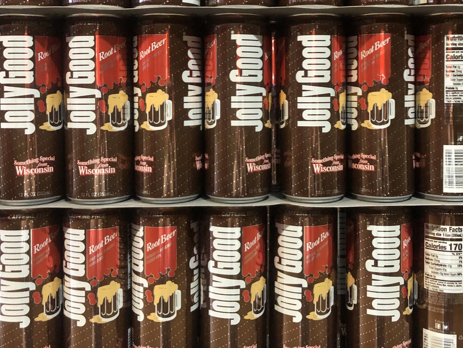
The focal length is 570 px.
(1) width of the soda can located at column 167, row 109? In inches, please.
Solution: approx. 2.2in
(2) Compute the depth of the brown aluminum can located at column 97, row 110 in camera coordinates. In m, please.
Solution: approx. 0.474m
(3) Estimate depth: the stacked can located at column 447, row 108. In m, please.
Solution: approx. 0.482m
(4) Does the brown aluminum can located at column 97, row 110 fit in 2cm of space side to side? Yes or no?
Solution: no
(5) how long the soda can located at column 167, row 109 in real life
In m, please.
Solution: approx. 0.155m
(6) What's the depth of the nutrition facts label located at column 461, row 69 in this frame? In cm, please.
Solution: approx. 47.9cm
